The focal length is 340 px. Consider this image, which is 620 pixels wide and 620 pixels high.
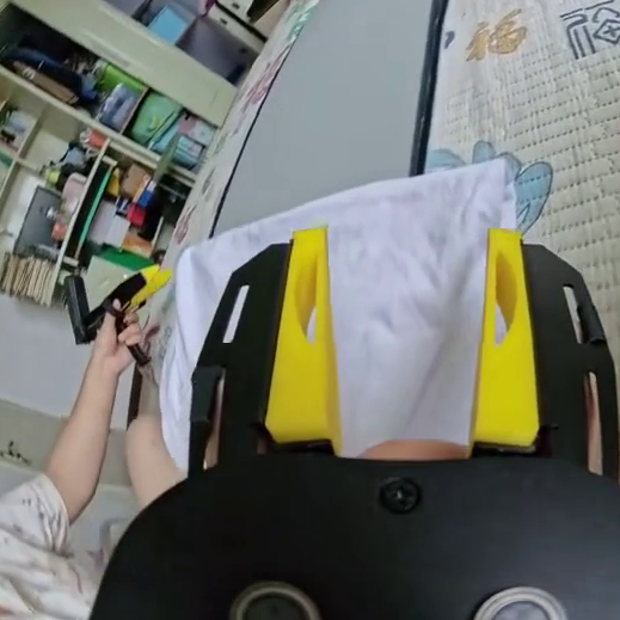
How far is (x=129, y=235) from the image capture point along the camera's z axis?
9.448 feet

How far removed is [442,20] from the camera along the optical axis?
0.306 meters

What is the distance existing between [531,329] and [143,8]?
382.9 centimetres

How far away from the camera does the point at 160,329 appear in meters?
0.893

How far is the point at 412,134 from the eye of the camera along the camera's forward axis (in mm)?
297

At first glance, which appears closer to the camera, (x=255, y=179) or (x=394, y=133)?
(x=394, y=133)

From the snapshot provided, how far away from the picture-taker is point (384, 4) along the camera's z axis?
0.431 m

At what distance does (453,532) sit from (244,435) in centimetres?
4.5

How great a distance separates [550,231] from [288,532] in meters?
0.233

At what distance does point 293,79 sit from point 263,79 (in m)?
0.370

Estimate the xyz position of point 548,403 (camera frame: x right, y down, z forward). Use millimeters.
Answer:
(48, 22, 59)

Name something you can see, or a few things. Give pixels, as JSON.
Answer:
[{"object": "short sleeve", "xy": [392, 289]}]

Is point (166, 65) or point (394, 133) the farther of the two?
point (166, 65)

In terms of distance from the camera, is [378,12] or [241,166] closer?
[378,12]

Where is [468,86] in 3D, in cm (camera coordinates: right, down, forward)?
(15.3, -22.4, 26.1)

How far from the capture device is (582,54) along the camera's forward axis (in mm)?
163

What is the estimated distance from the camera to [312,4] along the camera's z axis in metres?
0.858

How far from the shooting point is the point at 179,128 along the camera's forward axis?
2698 mm
